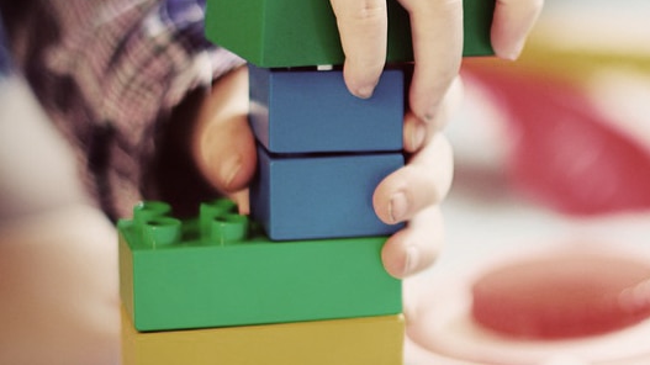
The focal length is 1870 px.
Give me the longest visible dimension of the blue building block at (325, 112).
A. 1.3 inches B. 1.9 inches
A
What depth would a depth sensor at the camera report for the green building block at (310, 20)?
A. 25.9 inches B. 15.5 inches
B
the depth at the blue building block at (325, 112)?
A. 8.8 inches B. 4.9 inches C. 28.3 inches D. 15.8 inches
D
